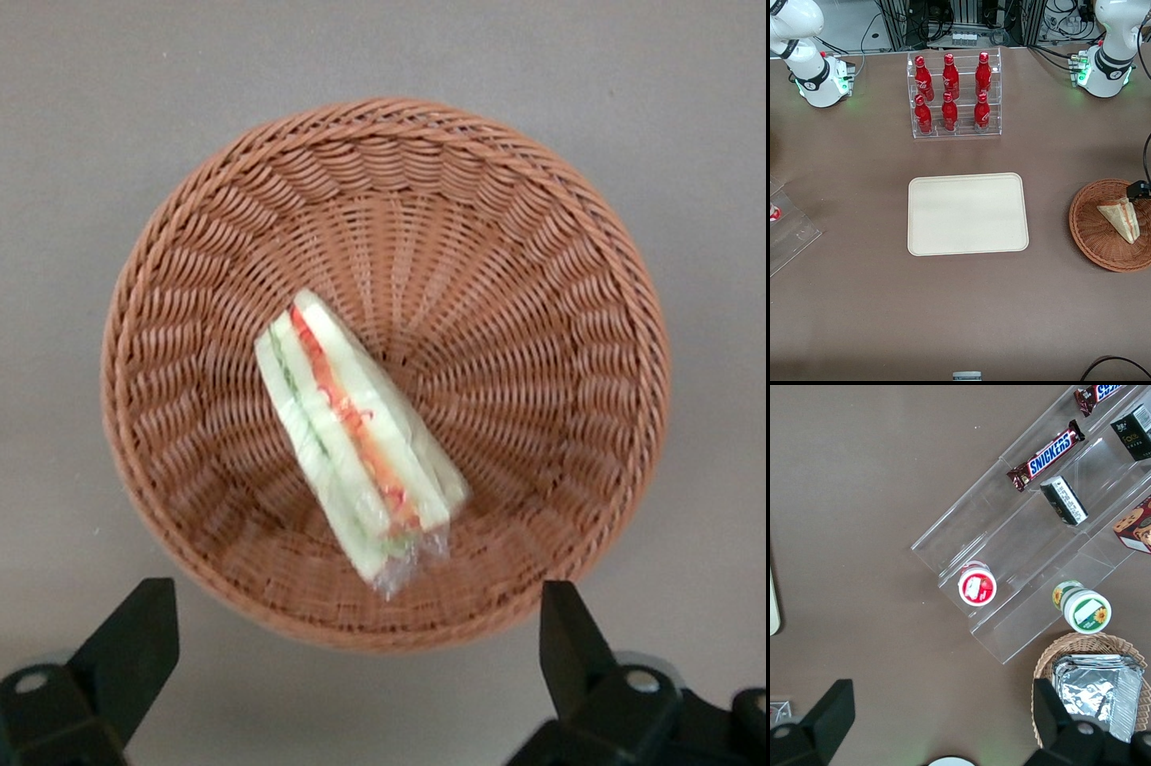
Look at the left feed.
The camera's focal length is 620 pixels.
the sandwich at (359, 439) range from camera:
28 centimetres
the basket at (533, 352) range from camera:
35 centimetres
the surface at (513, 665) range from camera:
41 centimetres
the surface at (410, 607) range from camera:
36 centimetres
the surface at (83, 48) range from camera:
34 centimetres
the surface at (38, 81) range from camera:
34 centimetres
